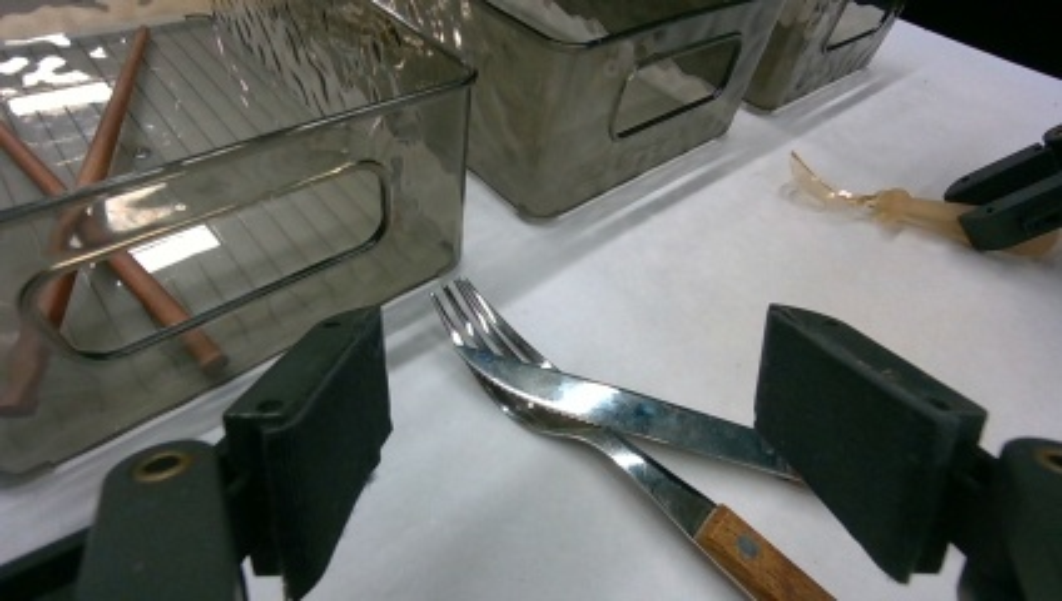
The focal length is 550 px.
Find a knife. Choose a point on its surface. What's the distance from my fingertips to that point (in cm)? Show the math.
Where the fingertips would meet: pixel (577, 336), depth ≈ 11.4 cm
Knife: pixel (614, 406), depth ≈ 16.7 cm
Forward = object depth - fingertip depth = 16.7 - 11.4 = 5.3 cm
Right of the fingertips ≈ 1.6 cm
Down from the fingertips ≈ 2.5 cm
Distance = sqrt(forward^2 + right^2 + down^2) = sqrt(5.3^2 + 1.6^2 + 2.5^2) = 6.1 cm
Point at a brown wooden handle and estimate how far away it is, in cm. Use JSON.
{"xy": [767, 577], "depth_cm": 13.4}
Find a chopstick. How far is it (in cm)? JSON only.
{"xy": [161, 304], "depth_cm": 16.8}
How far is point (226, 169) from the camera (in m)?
0.120
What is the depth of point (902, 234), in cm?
26.2
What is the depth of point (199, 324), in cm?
14.1
